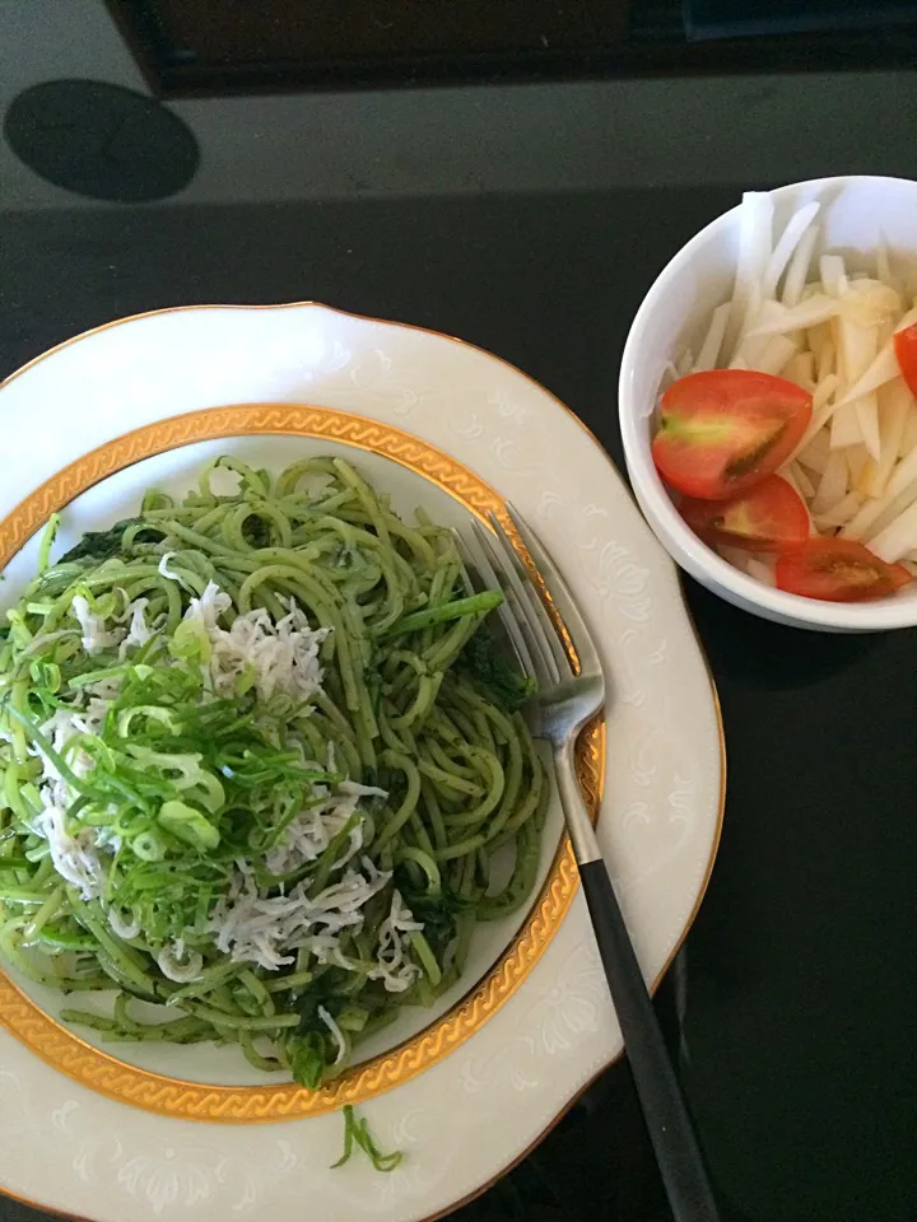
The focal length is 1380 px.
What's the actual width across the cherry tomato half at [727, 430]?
1.1 inches.

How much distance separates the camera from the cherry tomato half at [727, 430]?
12.4 inches.

